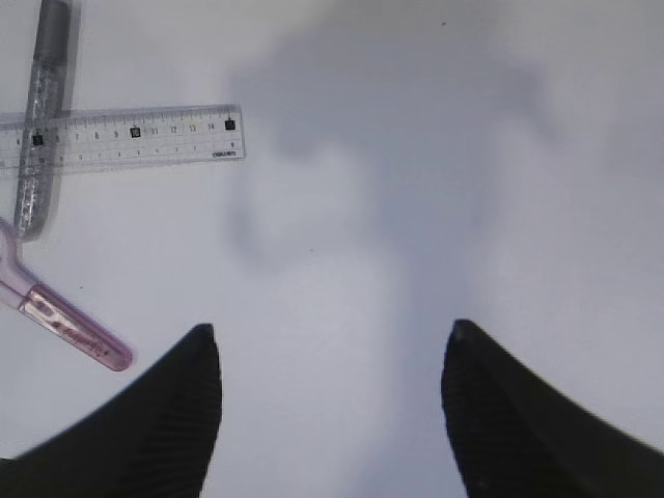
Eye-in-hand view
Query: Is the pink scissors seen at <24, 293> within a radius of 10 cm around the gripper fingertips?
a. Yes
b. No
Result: b. No
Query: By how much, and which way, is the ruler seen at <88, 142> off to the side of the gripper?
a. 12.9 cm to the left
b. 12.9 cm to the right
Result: a. 12.9 cm to the left
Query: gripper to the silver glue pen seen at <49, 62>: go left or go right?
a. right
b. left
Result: b. left
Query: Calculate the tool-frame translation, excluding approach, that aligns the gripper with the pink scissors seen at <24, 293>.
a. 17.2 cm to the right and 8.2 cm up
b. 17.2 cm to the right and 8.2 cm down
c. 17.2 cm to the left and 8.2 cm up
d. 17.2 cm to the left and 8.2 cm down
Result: d. 17.2 cm to the left and 8.2 cm down
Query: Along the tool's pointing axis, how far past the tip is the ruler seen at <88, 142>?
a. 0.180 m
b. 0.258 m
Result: a. 0.180 m
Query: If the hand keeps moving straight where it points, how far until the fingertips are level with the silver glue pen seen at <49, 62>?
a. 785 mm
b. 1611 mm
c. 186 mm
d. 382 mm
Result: c. 186 mm
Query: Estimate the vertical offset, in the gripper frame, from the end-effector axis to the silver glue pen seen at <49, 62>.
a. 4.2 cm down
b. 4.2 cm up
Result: b. 4.2 cm up
